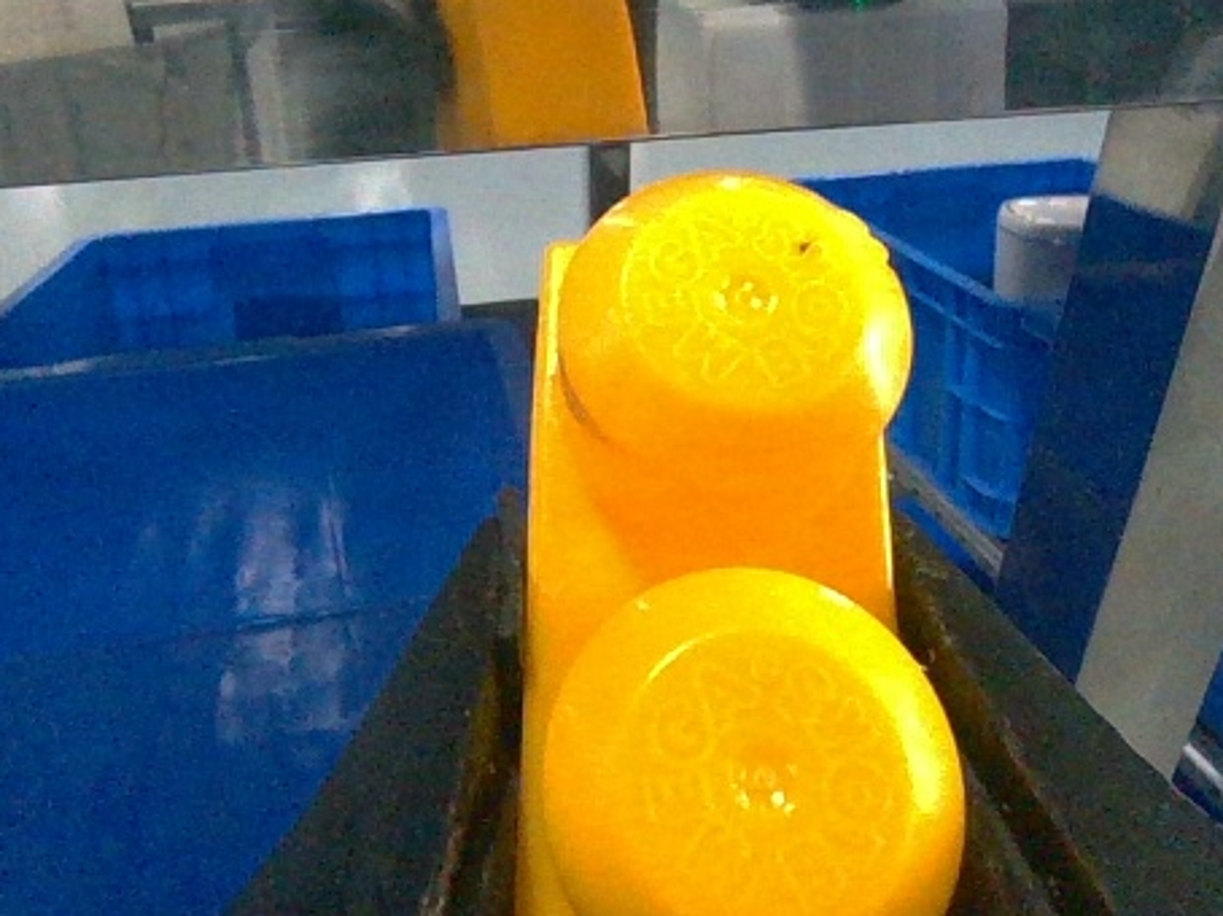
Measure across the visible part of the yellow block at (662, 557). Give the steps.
True span ≈ 2.7 cm
Opposite edges: (529, 557), (890, 557)
Span in pixels = 890 − 529 = 361 px
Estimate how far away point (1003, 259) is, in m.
0.950
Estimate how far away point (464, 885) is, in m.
0.073
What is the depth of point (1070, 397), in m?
0.233
